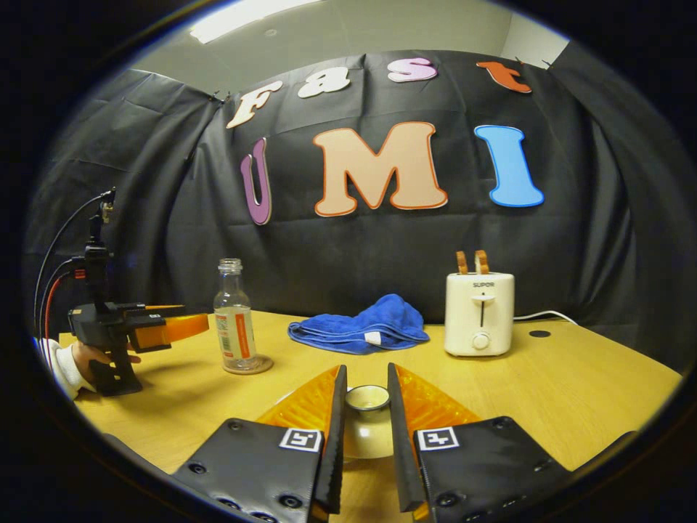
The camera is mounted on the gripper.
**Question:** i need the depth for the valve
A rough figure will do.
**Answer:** not visible

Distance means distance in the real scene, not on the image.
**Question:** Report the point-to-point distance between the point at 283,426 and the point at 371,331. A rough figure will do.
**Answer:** about 43 cm

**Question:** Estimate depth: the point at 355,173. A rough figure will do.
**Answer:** about 67 cm

